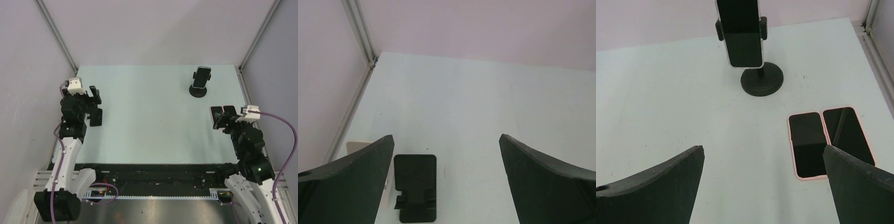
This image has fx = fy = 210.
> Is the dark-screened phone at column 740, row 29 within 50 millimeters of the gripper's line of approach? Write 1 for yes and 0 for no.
0
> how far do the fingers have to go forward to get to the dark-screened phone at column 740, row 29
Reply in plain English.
293 millimeters forward.
